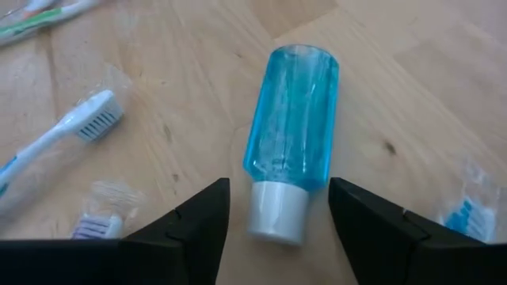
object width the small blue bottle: 4 centimeters
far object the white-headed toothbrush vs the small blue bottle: the white-headed toothbrush
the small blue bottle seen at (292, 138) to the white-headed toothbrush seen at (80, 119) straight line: 11 centimeters
